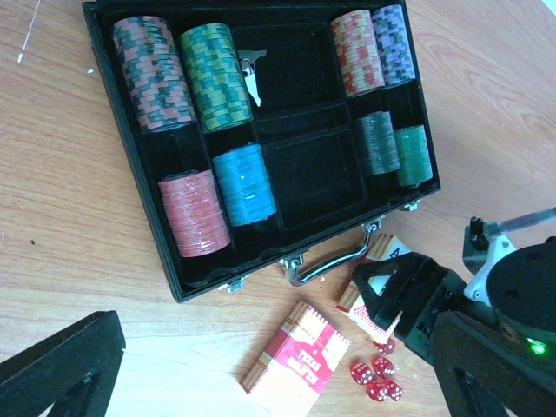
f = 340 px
estimated depth of the point at (48, 284): 9 inches
measured depth of the point at (89, 74): 9 inches
the point at (482, 116)/the point at (24, 129) closer to camera: the point at (24, 129)
sensor-to-point at (229, 107) distance: 10 inches
